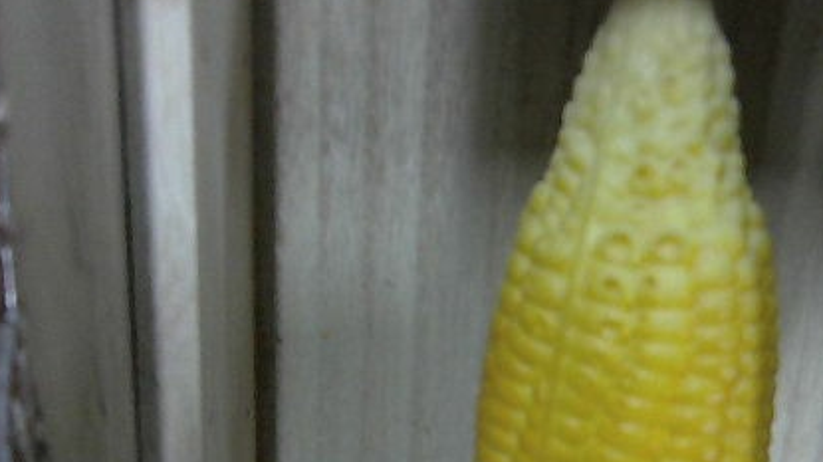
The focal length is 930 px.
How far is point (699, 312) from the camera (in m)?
0.114
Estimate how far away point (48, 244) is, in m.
0.098
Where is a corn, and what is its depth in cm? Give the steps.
Pixel: (623, 417)
Opposite edges: (485, 373), (770, 398)
Span in the image = √((770 − 485)² + (398 − 373)²) = 286 px
Actual span ≈ 3.8 cm
Distance = focal length × actual span ÷ span in the image = 930 × 3.8 ÷ 286 = 12.4 cm
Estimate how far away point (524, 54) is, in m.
0.154
